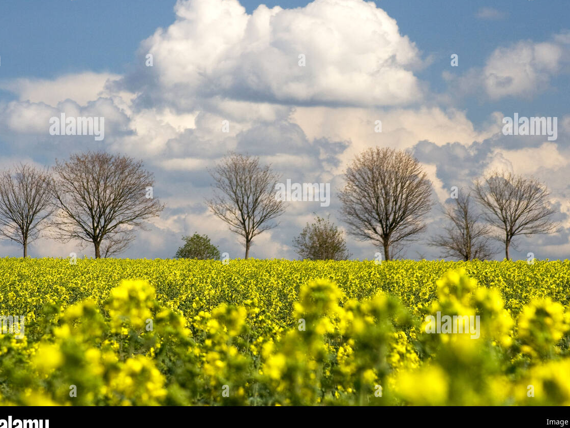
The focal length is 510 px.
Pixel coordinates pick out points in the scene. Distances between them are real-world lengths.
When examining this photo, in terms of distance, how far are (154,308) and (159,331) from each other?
0.94 metres

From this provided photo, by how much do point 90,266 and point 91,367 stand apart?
21.9 meters

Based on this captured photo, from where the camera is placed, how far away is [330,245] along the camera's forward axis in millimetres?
38577

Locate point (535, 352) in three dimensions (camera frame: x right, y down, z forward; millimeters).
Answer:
(1744, 965, 3462)

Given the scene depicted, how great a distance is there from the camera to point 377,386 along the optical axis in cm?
284

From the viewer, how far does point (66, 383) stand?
8.26ft

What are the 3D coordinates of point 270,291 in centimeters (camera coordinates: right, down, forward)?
(-35, 193, 1264)

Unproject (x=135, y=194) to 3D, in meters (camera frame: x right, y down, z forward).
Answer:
(-11.71, -1.51, 40.22)

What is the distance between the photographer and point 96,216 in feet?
132

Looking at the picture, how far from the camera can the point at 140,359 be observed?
305cm

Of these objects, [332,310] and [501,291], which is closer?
[332,310]

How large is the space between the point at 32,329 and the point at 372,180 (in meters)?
31.1

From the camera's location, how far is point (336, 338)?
6.71 m

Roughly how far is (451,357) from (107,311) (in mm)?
9844

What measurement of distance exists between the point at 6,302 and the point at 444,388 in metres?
12.6

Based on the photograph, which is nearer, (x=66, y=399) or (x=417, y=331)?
(x=66, y=399)

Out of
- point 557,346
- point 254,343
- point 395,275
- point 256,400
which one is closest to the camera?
point 256,400

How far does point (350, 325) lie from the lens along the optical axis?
11.4 ft

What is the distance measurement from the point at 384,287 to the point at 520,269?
794 cm

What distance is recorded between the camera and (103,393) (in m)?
2.98

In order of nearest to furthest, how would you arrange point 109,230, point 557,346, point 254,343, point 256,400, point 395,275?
1. point 256,400
2. point 254,343
3. point 557,346
4. point 395,275
5. point 109,230

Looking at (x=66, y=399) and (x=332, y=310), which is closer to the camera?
(x=66, y=399)

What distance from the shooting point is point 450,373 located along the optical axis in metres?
1.51
